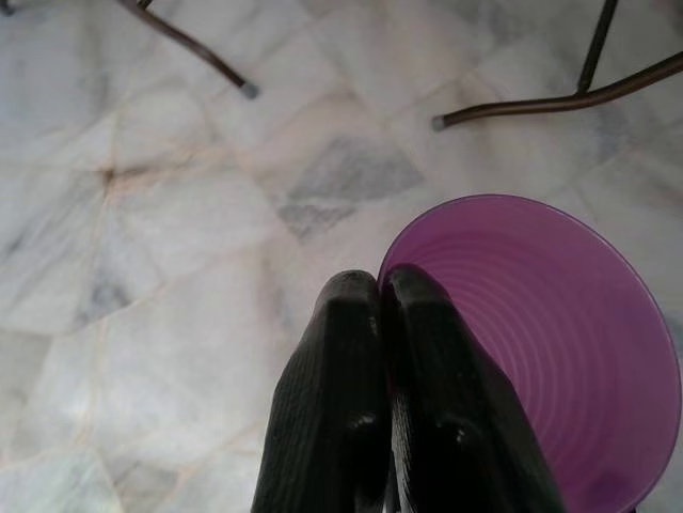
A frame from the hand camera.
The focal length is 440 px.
Operator: Compare the depth of point 139,218 and the purple cup at 556,342; which is closer to the camera?
Robot: The purple cup at 556,342
Operator: Does point 310,192 fall at a range of less than 21 inches from the camera?
Robot: No
Operator: So how far away from us is point 234,155 in this picture, in inches? No need to be exact.
Robot: 33 inches
Operator: dist the purple cup at 556,342 to point 443,37, in inches? No need to be exact.
Robot: 34 inches
Operator: How much distance separates the camera from point 253,217, in inches? No need to be exact.
Robot: 32 inches
Operator: From the camera's point of view, which is nearer: point 85,433 or point 443,37?
Robot: Point 85,433
Operator: Depth to point 213,281, please. In inches, please. No need to be exact.
Robot: 31 inches
